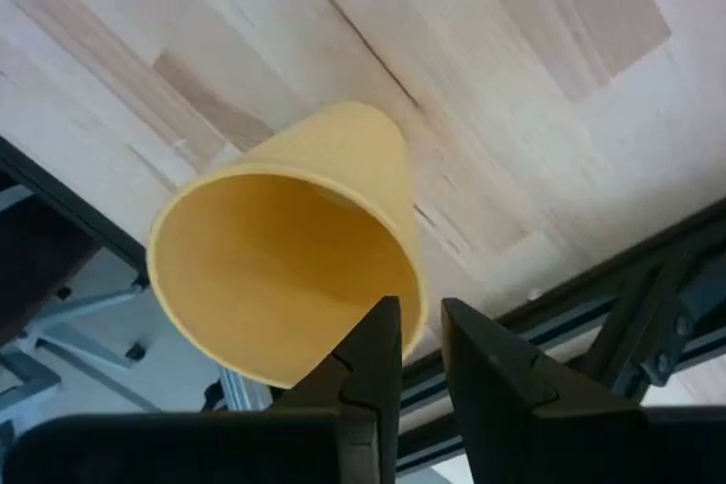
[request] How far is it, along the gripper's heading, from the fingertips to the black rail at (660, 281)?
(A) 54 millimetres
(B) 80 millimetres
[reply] B
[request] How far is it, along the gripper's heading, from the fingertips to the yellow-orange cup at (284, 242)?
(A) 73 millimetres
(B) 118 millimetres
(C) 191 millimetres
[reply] A
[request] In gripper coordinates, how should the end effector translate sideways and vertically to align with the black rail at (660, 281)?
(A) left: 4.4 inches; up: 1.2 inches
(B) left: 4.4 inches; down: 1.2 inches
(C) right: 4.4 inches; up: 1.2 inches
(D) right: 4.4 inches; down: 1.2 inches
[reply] D
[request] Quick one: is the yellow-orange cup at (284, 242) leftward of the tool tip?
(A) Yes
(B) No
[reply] A
